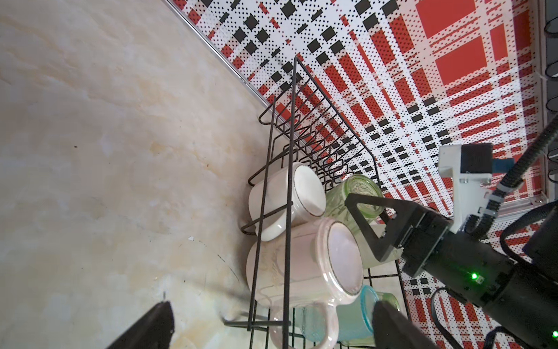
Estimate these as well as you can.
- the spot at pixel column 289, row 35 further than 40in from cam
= no
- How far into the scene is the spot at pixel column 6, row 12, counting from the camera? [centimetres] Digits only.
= 21.2
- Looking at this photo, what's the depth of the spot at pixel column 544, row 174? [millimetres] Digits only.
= 617
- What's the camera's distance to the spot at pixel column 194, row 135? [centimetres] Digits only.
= 33.0
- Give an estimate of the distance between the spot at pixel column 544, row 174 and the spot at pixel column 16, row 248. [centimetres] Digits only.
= 99.5
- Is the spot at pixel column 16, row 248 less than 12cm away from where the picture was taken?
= no
